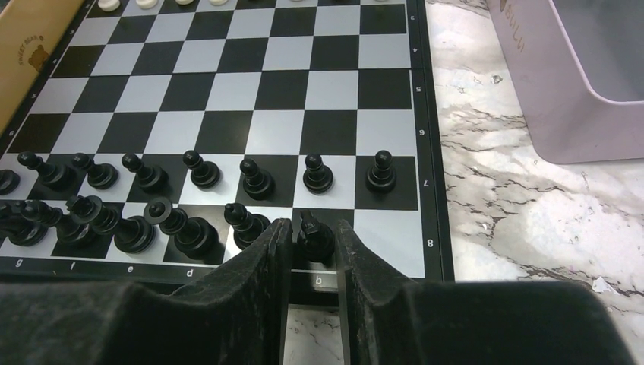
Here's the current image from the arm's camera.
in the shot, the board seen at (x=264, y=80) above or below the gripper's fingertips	Above
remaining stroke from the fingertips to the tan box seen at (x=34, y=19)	16.3 centimetres
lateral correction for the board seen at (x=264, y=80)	Left
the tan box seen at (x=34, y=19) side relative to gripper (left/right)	Left
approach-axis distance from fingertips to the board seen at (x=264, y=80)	10.7 centimetres
